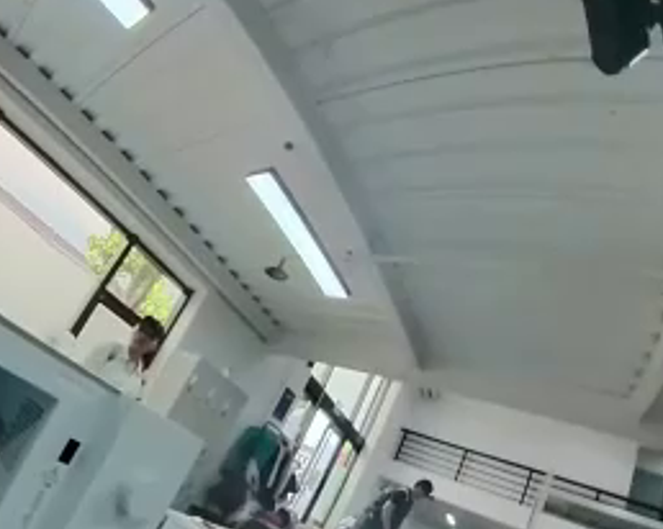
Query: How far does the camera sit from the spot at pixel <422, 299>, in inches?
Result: 127.9
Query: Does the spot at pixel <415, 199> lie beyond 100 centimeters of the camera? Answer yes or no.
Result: yes
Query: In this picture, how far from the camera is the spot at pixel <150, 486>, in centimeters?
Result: 24.3
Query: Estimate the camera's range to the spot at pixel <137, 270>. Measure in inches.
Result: 134.4
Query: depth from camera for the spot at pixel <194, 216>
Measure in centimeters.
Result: 351.1
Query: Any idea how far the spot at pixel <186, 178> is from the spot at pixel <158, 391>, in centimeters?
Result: 190.3
